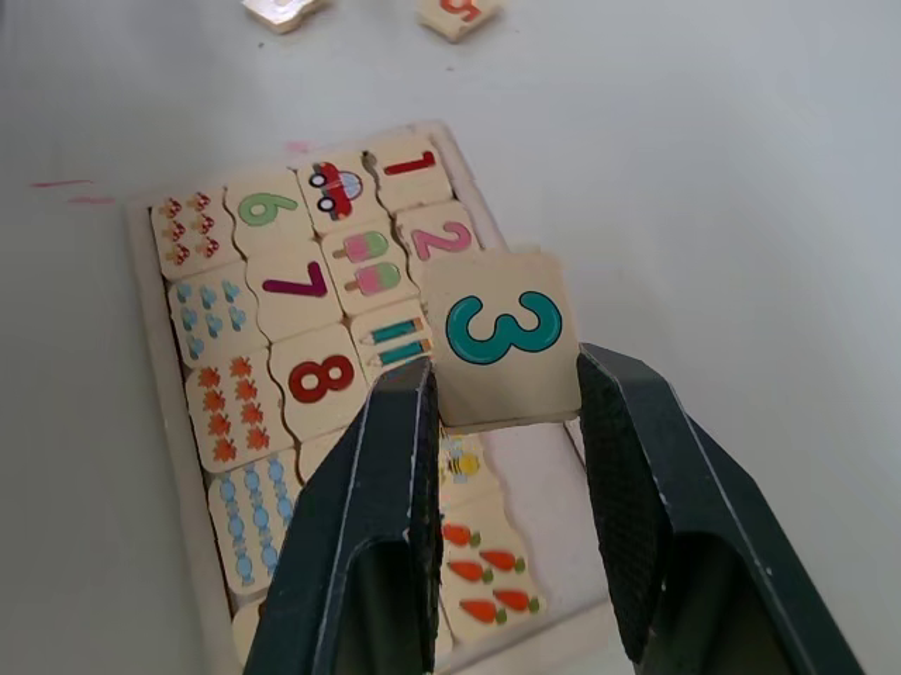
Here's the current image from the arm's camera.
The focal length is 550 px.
Would a 5 cm slot accommodate the tile at 314,364 widthwise?
A. Yes
B. No
=> A. Yes
